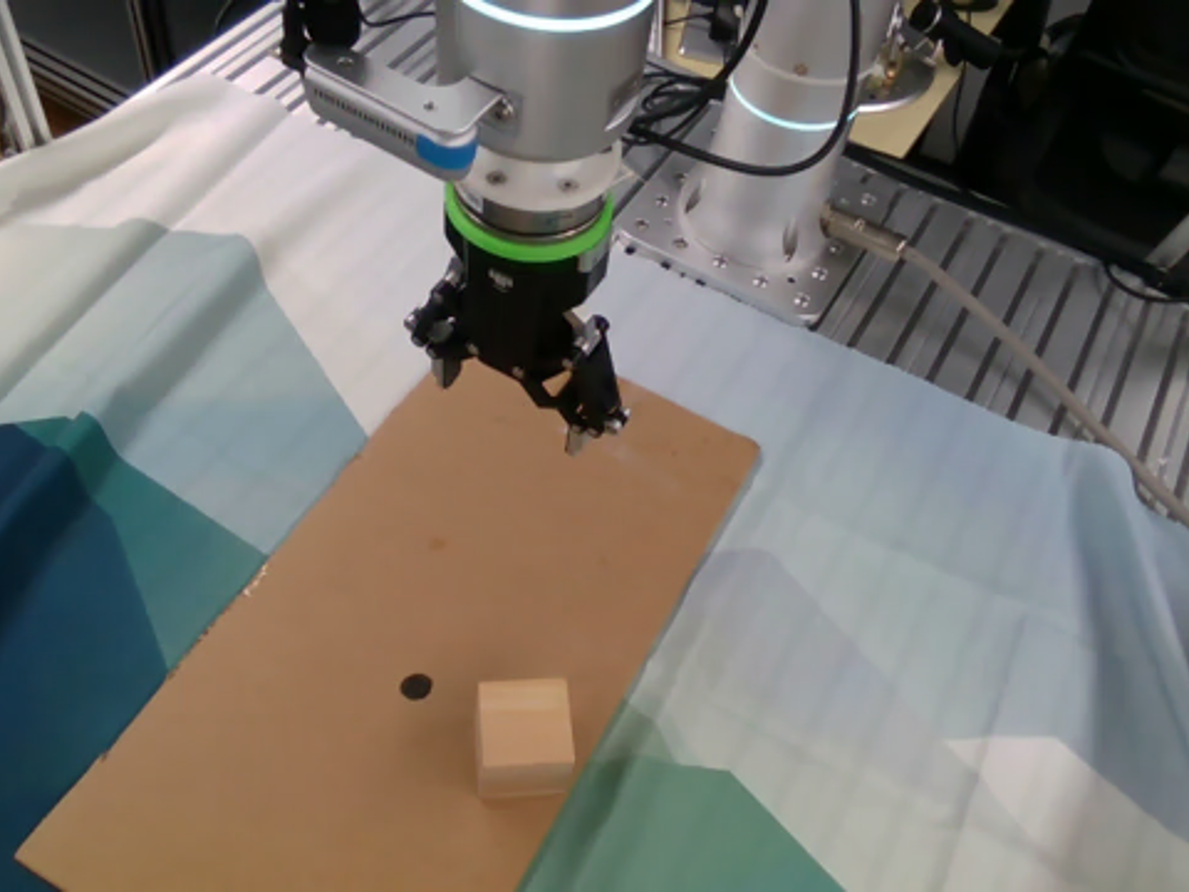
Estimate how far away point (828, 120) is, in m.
1.02
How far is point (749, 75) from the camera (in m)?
1.01
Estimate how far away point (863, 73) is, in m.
0.99
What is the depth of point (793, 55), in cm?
96.7
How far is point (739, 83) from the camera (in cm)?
103.2
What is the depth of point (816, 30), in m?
0.94
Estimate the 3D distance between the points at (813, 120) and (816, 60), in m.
0.06
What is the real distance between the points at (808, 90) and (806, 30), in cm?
5.6
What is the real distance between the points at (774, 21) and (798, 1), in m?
0.03
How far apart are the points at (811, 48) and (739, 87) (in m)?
0.09
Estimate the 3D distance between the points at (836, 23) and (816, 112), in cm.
8.8
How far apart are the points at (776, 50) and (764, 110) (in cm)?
6.0
